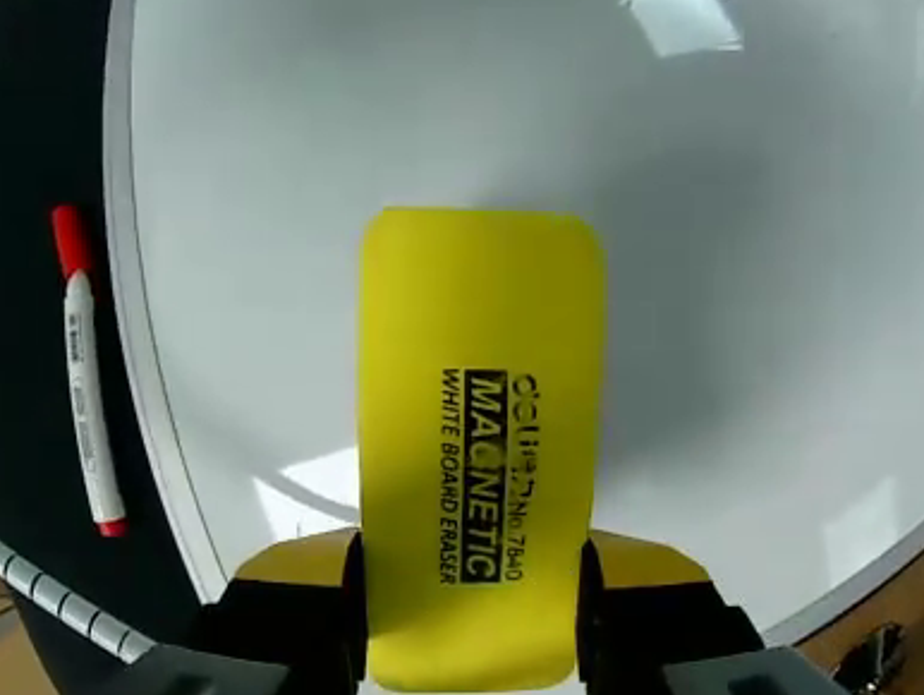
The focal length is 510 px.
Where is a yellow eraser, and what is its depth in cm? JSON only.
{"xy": [477, 300], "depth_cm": 9.0}
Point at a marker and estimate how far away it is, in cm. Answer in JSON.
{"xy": [106, 504], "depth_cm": 16.2}
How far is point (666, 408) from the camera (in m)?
0.171
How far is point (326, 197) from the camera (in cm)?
17.8
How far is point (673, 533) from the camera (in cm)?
16.6
